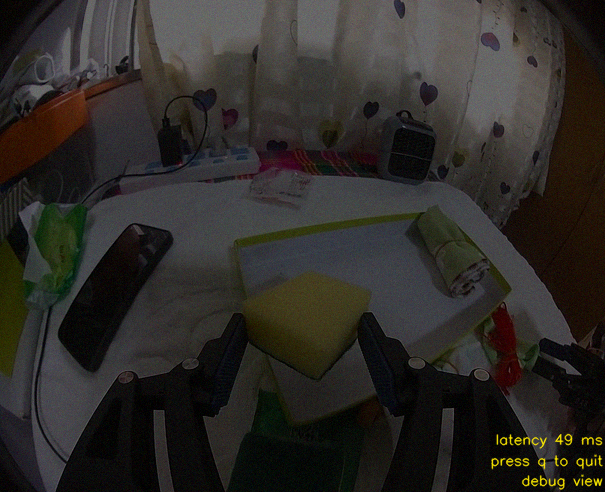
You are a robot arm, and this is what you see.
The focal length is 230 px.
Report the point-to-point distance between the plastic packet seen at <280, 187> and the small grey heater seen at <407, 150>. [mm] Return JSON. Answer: {"value_mm": 264}
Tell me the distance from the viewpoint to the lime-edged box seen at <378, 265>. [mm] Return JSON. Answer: {"value_mm": 236}
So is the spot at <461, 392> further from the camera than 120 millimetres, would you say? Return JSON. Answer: {"value": false}
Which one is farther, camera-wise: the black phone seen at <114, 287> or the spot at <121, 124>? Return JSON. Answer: {"value": "spot at <121, 124>"}
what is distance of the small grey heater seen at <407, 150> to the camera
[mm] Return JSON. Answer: {"value_mm": 376}
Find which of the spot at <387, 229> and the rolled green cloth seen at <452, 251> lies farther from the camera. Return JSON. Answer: {"value": "spot at <387, 229>"}
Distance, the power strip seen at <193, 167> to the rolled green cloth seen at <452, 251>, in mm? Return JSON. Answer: {"value_mm": 389}
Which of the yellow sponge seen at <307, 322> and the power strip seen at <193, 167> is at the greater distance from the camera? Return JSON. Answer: {"value": "power strip"}
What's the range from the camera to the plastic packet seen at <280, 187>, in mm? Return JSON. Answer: {"value_mm": 301}
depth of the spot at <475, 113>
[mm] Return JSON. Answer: {"value_mm": 441}
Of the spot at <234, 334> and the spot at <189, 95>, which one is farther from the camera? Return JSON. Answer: {"value": "spot at <189, 95>"}
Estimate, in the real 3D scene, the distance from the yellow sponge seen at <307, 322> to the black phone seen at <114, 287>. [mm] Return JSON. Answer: {"value_mm": 185}
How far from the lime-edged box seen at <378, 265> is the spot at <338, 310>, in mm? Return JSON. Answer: {"value_mm": 137}
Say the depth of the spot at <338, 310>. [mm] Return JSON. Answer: {"value_mm": 115}
